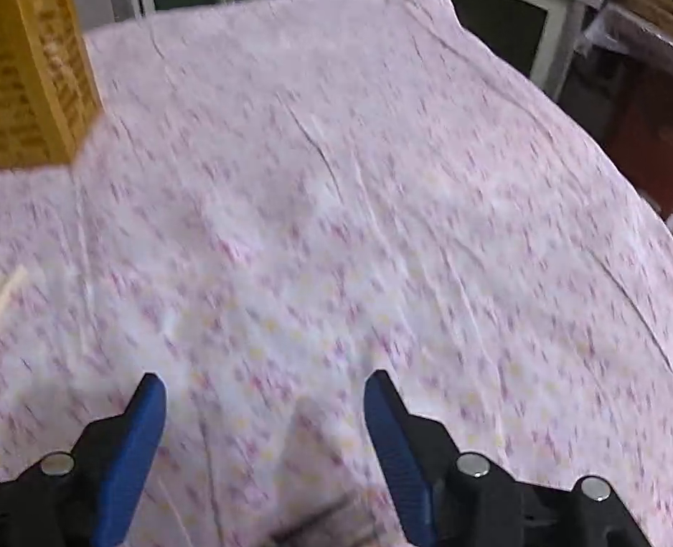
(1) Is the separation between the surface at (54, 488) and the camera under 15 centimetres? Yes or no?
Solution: yes
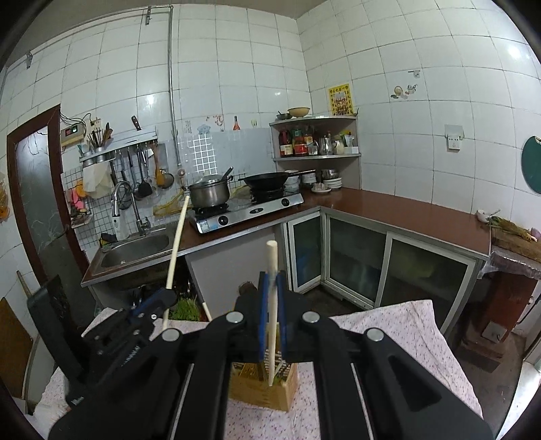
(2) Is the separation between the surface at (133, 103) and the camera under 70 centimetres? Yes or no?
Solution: no
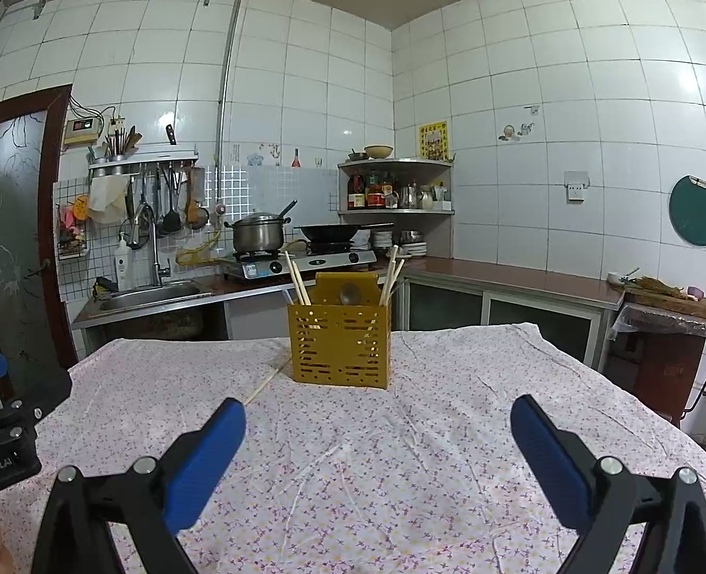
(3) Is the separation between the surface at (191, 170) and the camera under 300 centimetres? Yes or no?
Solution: yes
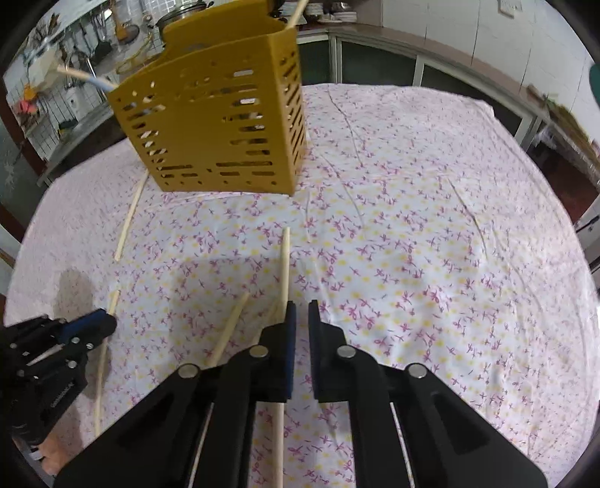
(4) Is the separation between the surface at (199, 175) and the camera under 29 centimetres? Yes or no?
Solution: yes
